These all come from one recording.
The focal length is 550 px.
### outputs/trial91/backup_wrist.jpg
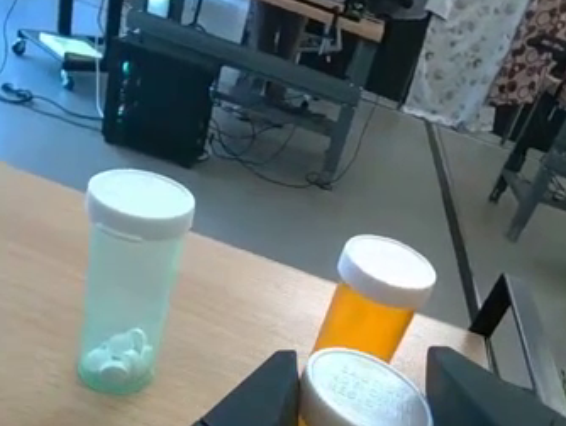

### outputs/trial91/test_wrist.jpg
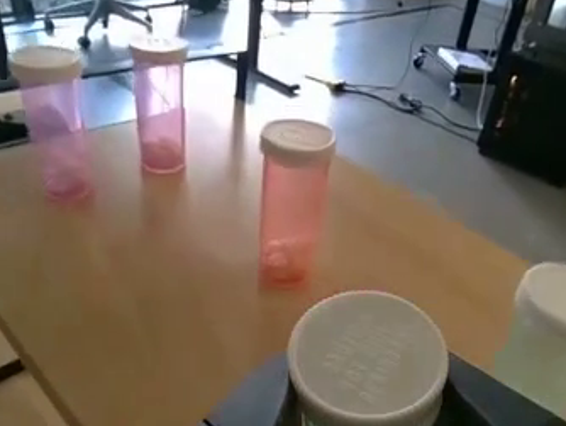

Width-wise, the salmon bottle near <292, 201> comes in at 0.9 inches.
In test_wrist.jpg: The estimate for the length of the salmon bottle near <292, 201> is 2.6 inches.
